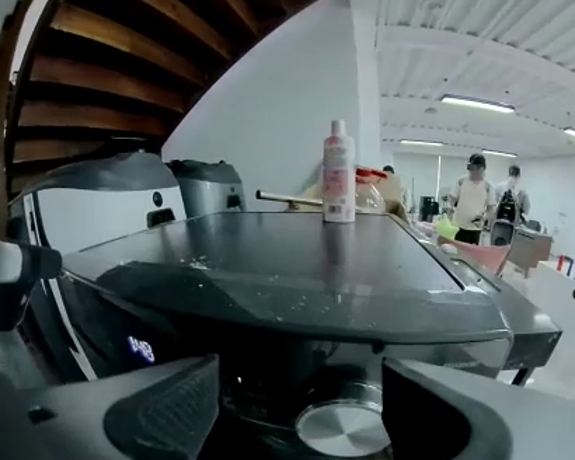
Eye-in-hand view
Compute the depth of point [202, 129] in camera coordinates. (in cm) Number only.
164.9
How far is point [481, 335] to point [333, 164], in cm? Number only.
39.9
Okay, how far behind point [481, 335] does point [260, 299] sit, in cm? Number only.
5.8
